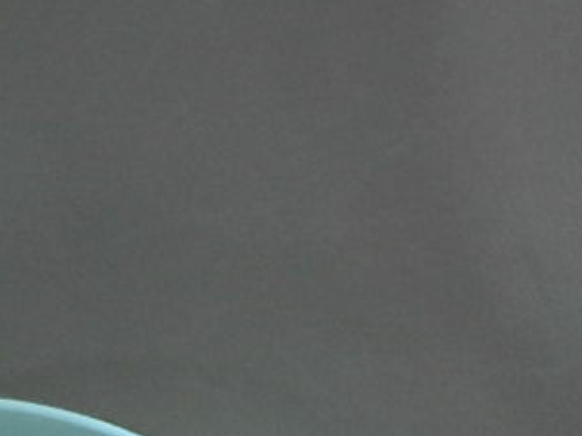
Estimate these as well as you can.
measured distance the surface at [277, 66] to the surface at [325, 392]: 65 millimeters
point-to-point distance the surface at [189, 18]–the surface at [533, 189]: 76 millimeters
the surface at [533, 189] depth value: 165 millimeters
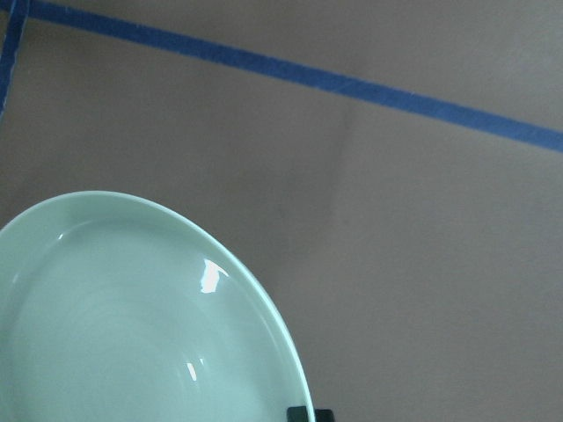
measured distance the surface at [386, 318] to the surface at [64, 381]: 165 millimeters
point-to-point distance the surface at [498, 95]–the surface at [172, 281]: 194 millimeters
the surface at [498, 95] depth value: 218 millimeters
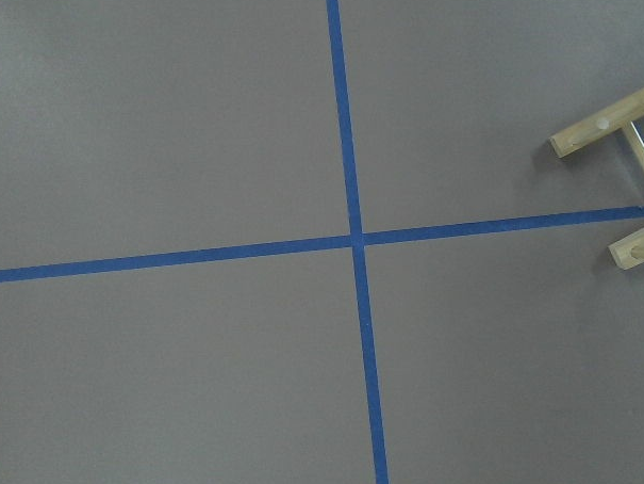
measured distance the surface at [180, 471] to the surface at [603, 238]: 391 millimeters
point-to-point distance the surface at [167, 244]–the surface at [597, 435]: 381 millimeters
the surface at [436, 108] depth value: 411 millimeters
